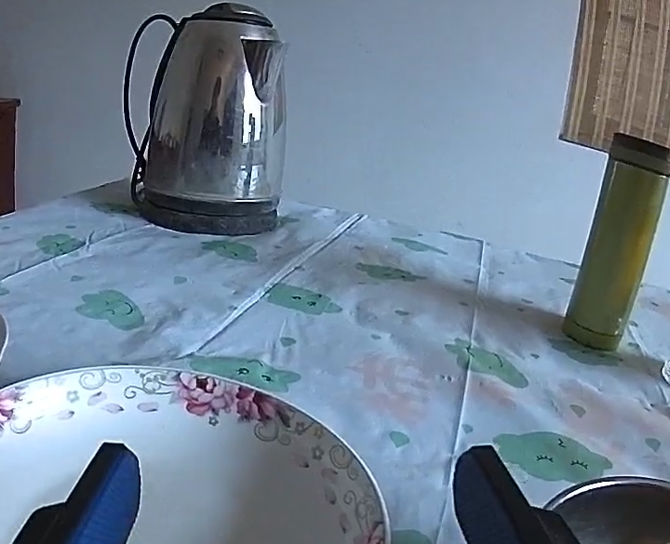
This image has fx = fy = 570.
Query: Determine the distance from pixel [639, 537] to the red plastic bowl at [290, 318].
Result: I'd need a view that shows the red plastic bowl, and this one doesn't.
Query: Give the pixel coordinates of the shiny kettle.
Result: [214, 120]
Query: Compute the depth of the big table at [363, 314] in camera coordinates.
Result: 44.3cm.
